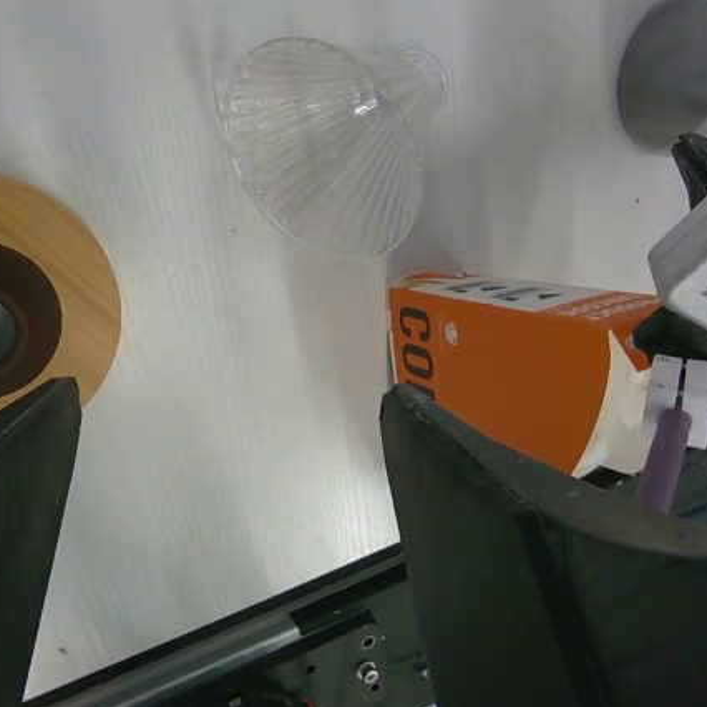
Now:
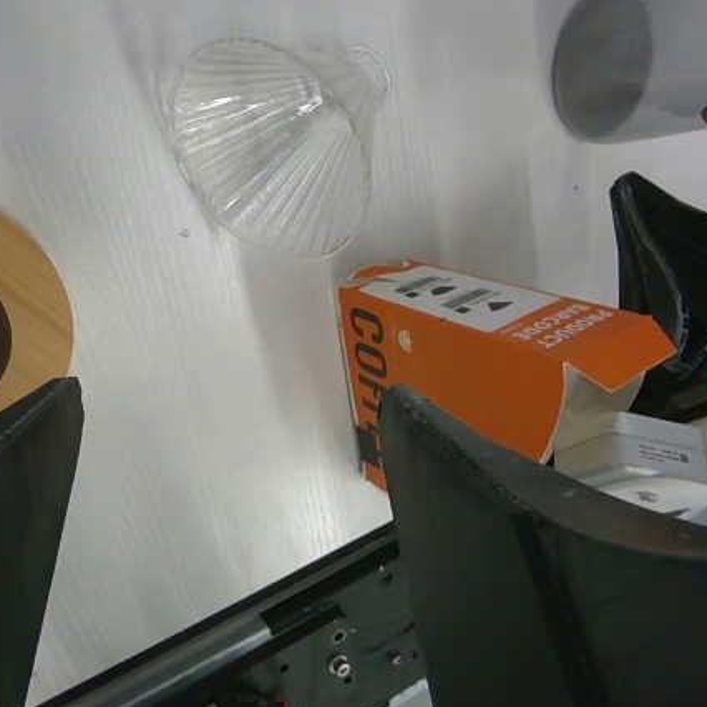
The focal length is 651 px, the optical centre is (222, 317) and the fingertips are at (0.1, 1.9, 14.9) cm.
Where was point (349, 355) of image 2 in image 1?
[396, 359]
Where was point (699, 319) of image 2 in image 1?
out of view
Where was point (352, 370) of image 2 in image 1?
[399, 375]
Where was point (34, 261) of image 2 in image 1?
[86, 249]
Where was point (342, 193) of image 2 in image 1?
[392, 193]
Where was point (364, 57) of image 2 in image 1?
[422, 60]
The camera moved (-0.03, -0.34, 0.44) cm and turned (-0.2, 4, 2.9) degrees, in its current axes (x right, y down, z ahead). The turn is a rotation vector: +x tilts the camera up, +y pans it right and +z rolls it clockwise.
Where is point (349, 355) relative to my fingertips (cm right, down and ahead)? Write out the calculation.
In image 1: (396, 359)
Lens distortion: small
With the camera's turn undone = (396, 359) rotated by (0.2, -4, -2.9) degrees = (350, 348)
Disparity in y = 348 - 355 = -7 px, too small to triangulate
Depth ≈ 34.8 cm
Right of the camera = (x - centre x) · depth / focal length = (349 - 222) · 34.8 / 651 = 6.8 cm
Down from the camera = (y - centre y) · depth / focal length = (355 - 317) · 34.8 / 651 = 2.0 cm
Offset = (right, down, depth) - fingertips = (6.8, 2.0, 34.8) - (0.1, 1.9, 14.9) = (6.7, 0.1, 19.9) cm
If I closed now, would that point be between the fingertips? no
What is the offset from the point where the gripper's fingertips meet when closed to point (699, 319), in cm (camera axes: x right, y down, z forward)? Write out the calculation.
In image 1: out of view, so can't triangulate
Depth ≈ 28.2 cm
Right of the camera ≈ 21.0 cm
Down from the camera ≈ 0.1 cm
Offset = (right, down, depth) - fingertips = (21.0, 0.1, 28.2) - (0.1, 1.9, 14.9) = (20.9, -1.8, 13.3) cm
If I closed now, would that point be between the fingertips? no
